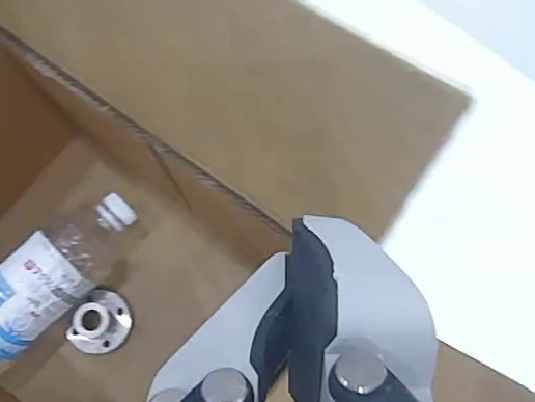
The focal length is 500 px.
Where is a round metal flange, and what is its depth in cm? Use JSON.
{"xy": [103, 323], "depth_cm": 41.9}
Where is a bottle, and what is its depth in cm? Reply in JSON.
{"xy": [38, 286], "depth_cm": 38.1}
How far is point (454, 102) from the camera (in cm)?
19.5
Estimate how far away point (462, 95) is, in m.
0.193
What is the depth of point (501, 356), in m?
0.422
